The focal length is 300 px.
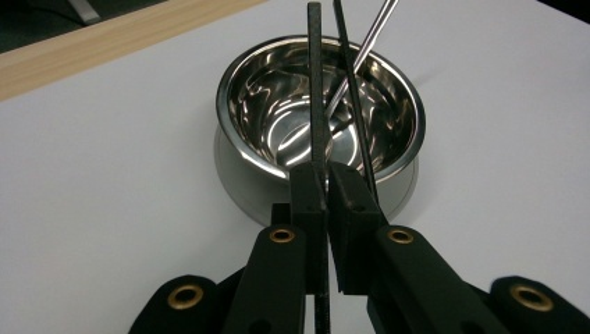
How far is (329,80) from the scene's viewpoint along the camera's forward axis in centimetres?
24.5

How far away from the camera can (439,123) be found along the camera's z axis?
267mm

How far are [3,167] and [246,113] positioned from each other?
0.173 metres

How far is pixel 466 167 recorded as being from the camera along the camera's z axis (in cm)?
24.3

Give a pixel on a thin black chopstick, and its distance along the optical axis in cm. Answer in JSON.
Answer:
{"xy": [315, 89], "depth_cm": 11.9}

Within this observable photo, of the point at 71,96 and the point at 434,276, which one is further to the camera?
the point at 71,96

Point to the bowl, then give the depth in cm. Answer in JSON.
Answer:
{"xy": [265, 105], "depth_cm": 23.3}

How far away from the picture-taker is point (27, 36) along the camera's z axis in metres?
1.209

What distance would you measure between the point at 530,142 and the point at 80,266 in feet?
1.178

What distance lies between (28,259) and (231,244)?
4.70 inches

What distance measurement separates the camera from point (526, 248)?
0.691 ft

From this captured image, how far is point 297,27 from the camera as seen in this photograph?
0.323 m

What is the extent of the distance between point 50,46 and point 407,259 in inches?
15.52

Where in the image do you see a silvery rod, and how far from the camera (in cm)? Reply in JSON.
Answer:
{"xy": [365, 45], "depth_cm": 22.8}

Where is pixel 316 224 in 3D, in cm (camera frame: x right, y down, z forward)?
(0.5, 1.5, 7.7)

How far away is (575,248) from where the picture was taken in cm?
21.5

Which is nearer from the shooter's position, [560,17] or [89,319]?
[89,319]

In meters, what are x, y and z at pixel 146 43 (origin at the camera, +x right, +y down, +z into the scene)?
(-0.158, -0.132, 0.320)

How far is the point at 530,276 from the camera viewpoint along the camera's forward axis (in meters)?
0.200

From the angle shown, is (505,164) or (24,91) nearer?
(505,164)
